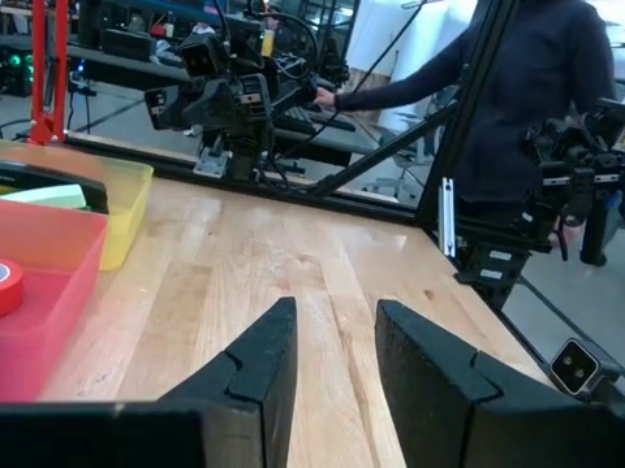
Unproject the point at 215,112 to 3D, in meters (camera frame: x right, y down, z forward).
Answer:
(-0.126, -0.158, 0.543)

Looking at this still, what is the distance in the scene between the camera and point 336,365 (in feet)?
1.272

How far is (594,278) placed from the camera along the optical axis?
3418 mm

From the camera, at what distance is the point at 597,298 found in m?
3.062

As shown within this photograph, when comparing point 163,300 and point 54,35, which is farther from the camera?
point 54,35

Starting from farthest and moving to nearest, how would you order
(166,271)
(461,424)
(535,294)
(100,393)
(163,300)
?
(535,294) > (166,271) > (163,300) > (100,393) > (461,424)

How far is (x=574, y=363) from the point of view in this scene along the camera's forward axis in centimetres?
43.1

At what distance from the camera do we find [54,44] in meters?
0.546

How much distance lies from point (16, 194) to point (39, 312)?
0.447 ft

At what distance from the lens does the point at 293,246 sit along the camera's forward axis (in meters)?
0.603

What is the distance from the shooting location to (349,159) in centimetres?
111.2

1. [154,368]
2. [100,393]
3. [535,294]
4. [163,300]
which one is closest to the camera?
[100,393]

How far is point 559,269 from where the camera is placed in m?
3.421

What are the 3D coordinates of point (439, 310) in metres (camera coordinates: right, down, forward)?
(0.159, 0.096, 0.536)

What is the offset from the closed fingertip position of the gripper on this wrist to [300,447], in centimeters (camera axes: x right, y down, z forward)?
(-1.4, 13.2, 18.6)

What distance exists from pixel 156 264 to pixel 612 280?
4.008 metres

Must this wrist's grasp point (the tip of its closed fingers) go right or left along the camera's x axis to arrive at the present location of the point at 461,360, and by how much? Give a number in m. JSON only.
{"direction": "right", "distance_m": 0.020}

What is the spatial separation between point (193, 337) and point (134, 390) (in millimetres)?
78

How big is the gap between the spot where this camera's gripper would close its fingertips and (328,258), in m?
0.490

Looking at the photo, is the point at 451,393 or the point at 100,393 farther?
the point at 100,393

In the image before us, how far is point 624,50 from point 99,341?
5225 mm

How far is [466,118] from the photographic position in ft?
2.420

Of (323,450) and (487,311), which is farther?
(487,311)

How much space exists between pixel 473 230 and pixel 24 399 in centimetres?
76.4

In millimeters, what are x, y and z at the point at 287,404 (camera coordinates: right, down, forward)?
(-5, 34, 82)

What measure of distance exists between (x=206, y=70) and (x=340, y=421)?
467 millimetres

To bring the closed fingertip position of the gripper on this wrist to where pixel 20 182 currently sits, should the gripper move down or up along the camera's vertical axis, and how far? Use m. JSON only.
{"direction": "up", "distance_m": 0.075}
